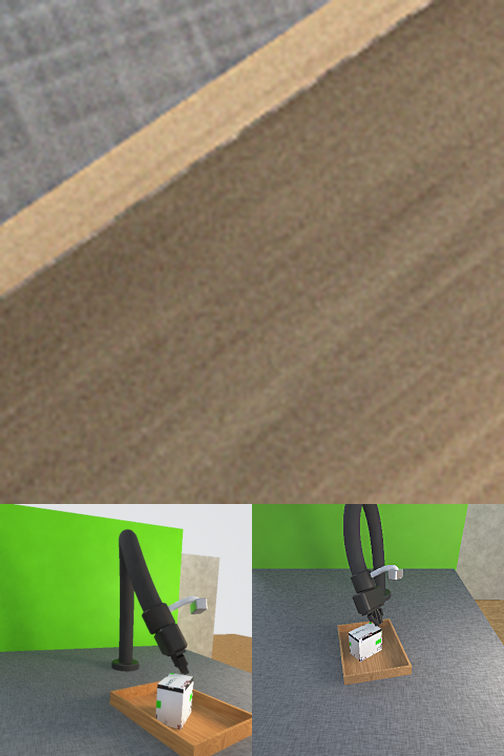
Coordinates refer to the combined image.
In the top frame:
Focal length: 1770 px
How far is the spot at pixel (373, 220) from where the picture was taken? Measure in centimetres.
19.9 centimetres
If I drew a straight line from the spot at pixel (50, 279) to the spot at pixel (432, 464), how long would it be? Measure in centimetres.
4.6 centimetres
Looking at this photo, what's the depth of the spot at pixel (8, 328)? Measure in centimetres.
19.5 centimetres
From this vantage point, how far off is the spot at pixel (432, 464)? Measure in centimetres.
19.9 centimetres
